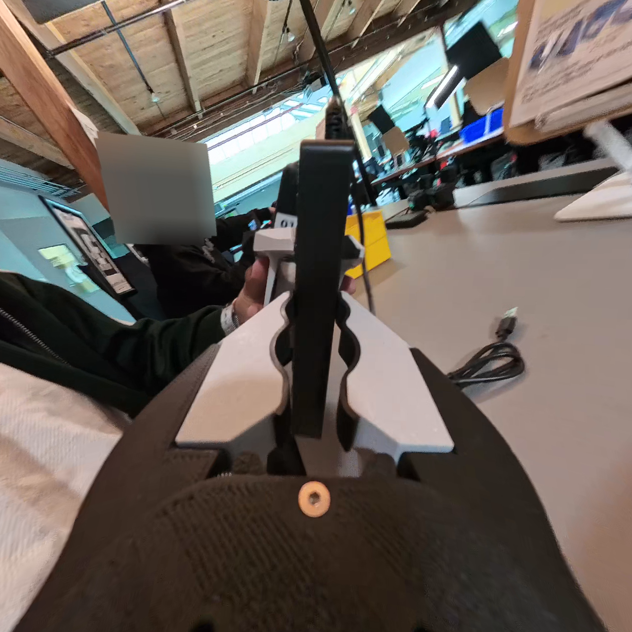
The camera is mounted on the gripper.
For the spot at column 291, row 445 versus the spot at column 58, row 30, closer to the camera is the spot at column 291, row 445.
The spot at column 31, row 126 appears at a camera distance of 366 centimeters.
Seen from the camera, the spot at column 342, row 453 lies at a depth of 23 centimeters.
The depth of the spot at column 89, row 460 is 23 centimeters.
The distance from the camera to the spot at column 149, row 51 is 355 centimeters.
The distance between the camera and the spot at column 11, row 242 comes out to 330 centimeters.
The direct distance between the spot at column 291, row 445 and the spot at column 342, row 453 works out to 8 centimeters.
